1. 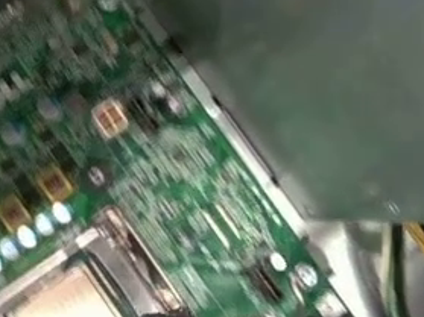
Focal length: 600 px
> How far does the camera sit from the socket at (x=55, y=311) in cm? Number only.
21.3
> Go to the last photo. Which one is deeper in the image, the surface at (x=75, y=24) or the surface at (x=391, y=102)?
surface at (x=75, y=24)
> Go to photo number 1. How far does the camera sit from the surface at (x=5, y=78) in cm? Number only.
22.2
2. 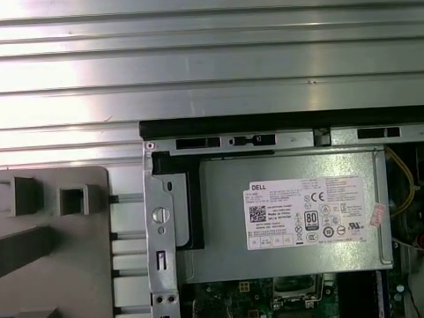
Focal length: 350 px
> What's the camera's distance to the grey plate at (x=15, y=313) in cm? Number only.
34.5
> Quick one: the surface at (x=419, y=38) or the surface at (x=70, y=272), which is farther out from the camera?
surface at (x=419, y=38)
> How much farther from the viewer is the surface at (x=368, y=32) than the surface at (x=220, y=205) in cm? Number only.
18.9
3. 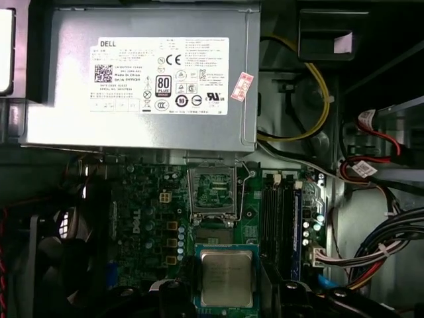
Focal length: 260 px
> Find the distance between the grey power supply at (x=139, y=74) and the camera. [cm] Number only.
14.3
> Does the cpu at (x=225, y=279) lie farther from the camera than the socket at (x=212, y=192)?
no
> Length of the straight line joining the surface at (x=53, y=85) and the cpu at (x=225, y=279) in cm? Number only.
14.7
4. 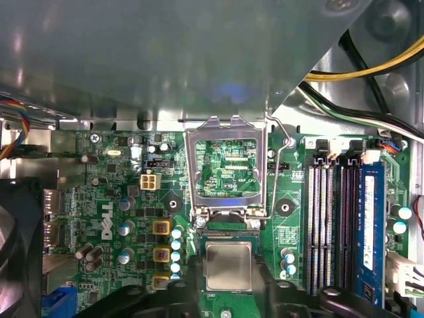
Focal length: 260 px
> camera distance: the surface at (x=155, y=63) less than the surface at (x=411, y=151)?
yes
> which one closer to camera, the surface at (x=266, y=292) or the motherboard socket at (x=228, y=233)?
surface at (x=266, y=292)
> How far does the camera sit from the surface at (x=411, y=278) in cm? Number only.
14.6
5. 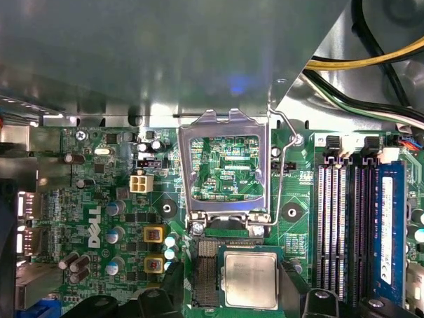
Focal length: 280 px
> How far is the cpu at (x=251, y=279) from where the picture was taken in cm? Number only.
15.4
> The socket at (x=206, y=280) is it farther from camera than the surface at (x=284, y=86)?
yes
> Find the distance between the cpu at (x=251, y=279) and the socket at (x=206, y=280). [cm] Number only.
2.8
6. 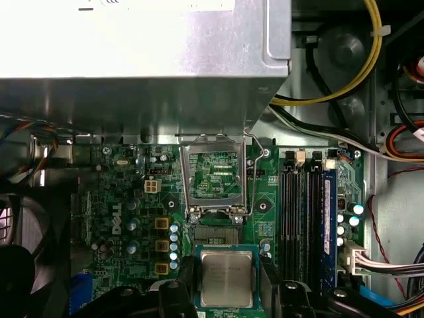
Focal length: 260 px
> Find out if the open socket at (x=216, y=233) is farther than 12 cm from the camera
yes
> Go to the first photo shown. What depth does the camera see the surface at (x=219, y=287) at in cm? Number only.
23.3
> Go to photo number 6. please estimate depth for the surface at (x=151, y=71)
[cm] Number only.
7.6
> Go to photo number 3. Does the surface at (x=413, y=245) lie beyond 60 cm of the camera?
no
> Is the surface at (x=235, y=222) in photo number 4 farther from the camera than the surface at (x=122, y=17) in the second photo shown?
no
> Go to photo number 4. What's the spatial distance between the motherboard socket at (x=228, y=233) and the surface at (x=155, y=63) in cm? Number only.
12.3
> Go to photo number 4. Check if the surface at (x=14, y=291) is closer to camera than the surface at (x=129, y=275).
yes
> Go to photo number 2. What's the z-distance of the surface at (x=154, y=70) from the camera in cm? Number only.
38.4
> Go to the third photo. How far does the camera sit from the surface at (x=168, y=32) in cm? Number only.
14.3
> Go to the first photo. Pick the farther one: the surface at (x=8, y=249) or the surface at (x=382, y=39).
surface at (x=8, y=249)
